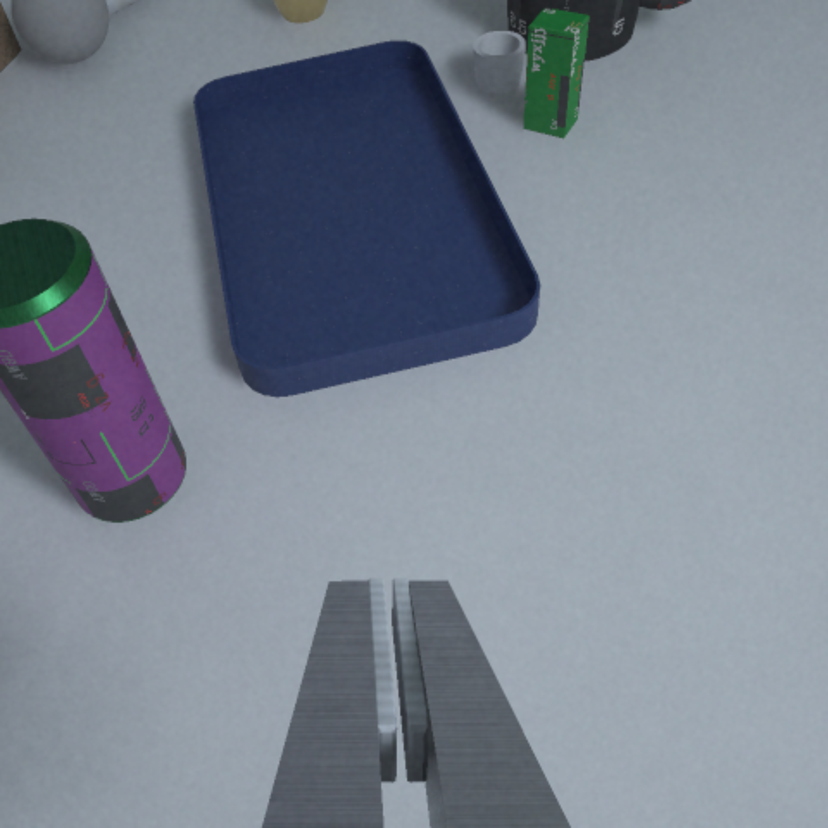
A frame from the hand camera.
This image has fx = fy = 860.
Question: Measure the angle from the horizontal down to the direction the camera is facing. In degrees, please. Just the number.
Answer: 53

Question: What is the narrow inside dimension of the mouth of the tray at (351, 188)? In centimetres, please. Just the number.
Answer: 14.9

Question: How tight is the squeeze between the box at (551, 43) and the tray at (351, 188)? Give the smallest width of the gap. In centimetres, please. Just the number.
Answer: 4.1

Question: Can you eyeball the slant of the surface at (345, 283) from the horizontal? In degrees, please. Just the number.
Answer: 0

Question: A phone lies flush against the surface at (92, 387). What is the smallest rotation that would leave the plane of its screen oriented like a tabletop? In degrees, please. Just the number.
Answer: 90

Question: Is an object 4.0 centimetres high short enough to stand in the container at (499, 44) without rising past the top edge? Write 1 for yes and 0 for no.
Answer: 0

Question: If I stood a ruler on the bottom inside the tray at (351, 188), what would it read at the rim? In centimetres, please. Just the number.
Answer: 1.9

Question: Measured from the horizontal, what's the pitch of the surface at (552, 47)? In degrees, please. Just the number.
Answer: 90

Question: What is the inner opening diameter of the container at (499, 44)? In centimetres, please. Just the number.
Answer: 2.5

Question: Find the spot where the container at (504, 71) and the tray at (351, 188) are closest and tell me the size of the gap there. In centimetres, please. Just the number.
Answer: 2.6

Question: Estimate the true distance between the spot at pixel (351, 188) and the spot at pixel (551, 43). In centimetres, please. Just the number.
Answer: 13.5

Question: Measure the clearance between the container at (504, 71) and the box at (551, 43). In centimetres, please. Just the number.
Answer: 2.6

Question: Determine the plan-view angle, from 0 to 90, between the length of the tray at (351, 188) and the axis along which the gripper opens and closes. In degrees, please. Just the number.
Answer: 79

